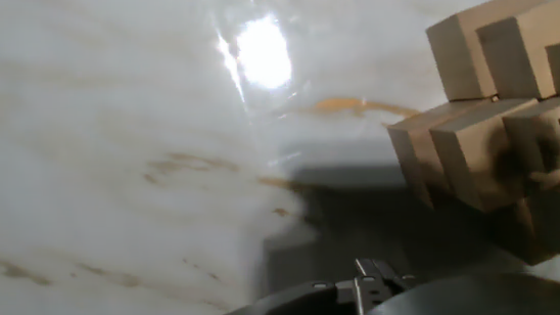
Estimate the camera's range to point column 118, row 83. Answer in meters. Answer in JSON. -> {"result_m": 0.36}
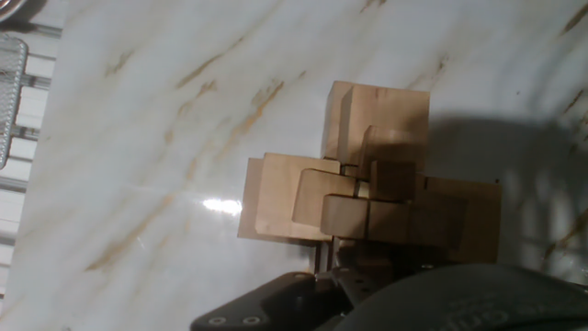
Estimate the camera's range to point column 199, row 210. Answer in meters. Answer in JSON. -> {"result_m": 0.36}
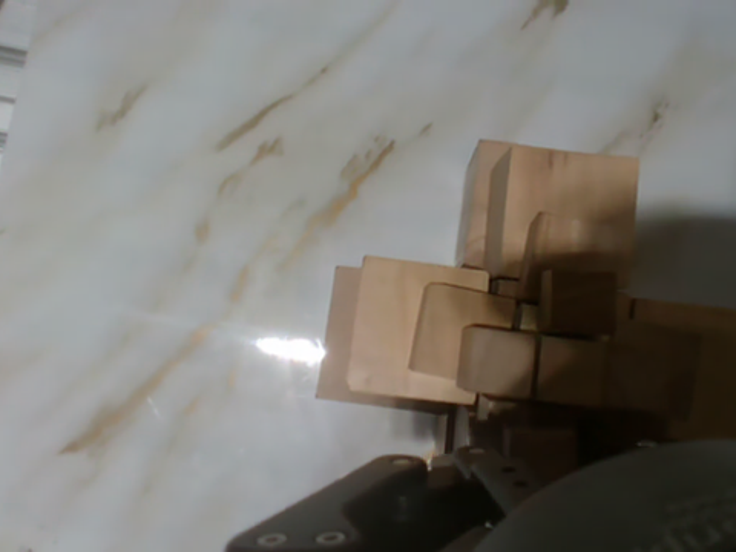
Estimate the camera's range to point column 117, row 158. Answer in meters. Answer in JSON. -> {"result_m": 0.37}
